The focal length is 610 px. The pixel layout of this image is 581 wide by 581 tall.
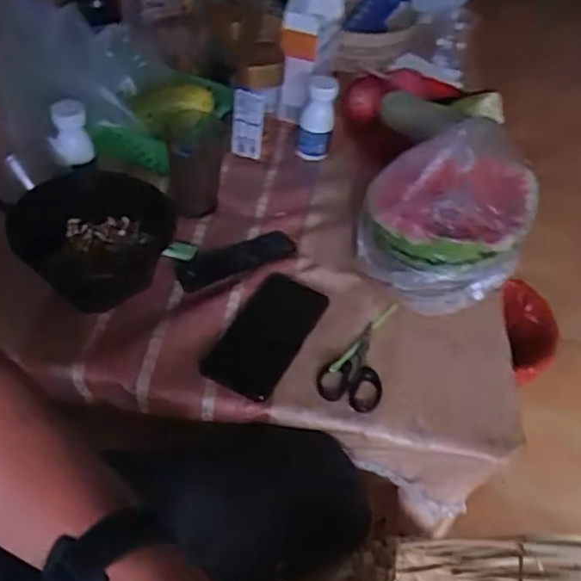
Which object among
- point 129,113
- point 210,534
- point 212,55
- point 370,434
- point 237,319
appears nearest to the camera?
point 210,534

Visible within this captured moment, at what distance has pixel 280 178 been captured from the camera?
849mm

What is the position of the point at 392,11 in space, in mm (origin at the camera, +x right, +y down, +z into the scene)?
(173, -477, 1083)

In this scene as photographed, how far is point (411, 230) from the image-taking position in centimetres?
62.5

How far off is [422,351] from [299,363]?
13.7 centimetres

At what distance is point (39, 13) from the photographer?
0.78 metres

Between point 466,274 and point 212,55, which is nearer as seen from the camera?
point 466,274

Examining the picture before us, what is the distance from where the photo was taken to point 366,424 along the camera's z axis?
1.945 ft

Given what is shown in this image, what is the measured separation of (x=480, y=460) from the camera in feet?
1.93

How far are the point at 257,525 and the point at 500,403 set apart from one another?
0.27 meters

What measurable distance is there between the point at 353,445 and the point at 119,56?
617mm

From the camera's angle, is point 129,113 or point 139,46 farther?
point 139,46

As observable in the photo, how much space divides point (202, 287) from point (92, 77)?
31.4 centimetres

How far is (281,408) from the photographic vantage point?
0.59m

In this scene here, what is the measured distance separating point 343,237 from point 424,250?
0.16m

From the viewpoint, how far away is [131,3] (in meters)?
1.20

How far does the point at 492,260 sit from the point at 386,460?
23.0cm

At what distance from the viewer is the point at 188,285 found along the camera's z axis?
68.4 centimetres

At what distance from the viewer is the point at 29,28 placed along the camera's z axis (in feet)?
2.62

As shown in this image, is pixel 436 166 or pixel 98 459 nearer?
pixel 98 459

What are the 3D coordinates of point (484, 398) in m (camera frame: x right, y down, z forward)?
(0.197, 0.111, 0.624)

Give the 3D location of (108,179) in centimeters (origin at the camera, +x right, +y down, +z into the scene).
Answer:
(-21.0, -12.7, 69.7)

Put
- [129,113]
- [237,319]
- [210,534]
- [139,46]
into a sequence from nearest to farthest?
1. [210,534]
2. [237,319]
3. [129,113]
4. [139,46]
